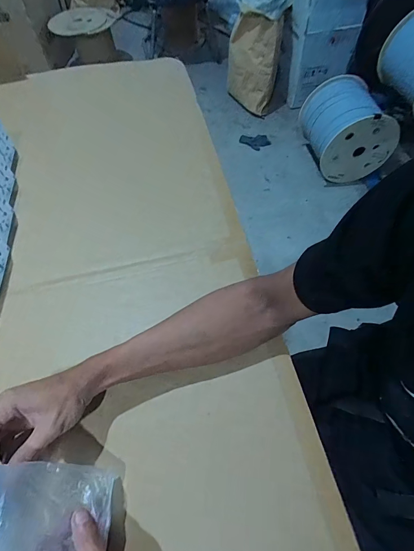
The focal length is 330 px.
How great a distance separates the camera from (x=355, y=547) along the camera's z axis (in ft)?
1.138

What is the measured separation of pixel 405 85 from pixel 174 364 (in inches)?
83.97

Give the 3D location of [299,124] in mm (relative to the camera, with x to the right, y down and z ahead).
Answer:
(498, -815, 1802)

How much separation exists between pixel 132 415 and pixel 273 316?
8.47 inches

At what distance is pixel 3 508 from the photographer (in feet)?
0.911

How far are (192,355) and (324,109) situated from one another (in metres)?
1.482

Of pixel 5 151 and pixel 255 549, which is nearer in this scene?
pixel 255 549

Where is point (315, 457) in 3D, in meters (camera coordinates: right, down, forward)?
(0.127, 0.214, 0.392)

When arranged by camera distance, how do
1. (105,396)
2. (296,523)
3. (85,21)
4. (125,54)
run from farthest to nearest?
(125,54), (85,21), (105,396), (296,523)

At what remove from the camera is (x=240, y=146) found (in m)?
1.804

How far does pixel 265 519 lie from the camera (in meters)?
0.368

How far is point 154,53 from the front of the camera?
2.394m

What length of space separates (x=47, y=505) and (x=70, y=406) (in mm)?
89

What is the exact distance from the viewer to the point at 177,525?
0.364 metres

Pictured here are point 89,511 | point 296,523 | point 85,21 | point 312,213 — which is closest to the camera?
point 89,511

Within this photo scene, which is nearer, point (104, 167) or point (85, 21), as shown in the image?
point (104, 167)

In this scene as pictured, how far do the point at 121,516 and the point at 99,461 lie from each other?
0.208 ft

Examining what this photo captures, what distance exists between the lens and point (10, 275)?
21.18 inches

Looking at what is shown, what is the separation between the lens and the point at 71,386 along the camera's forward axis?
370mm

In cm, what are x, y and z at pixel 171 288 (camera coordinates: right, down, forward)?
(-5.6, 2.1, 52.1)

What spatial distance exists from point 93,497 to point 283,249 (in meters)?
1.202

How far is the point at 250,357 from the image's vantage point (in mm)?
451

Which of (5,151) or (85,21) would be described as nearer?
(5,151)
